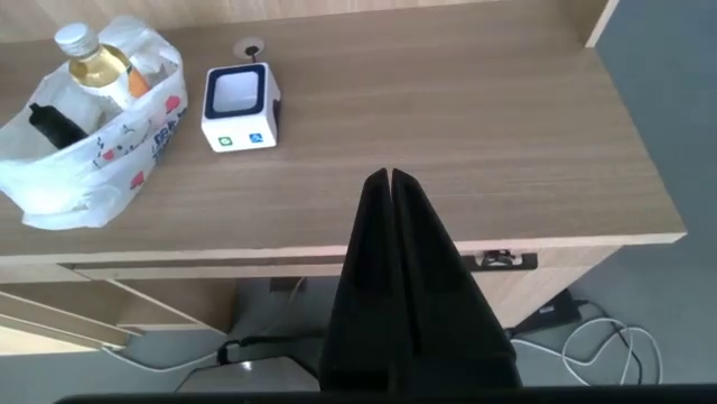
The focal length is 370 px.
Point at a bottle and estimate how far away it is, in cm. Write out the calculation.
Position in the image: (103, 72)
Edges: (80, 84), (116, 47)
Apparent size = sqrt((116 - 80)**2 + (84 - 47)**2) = 52 px
Actual size ~ 6.4 cm
Depth = focal length * actual size / apparent size = 370 * 6.4 / 52 = 45.5 cm
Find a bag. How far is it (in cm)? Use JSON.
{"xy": [71, 185], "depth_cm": 43.7}
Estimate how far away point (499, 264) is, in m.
0.509
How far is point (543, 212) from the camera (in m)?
0.459
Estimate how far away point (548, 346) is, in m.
1.058
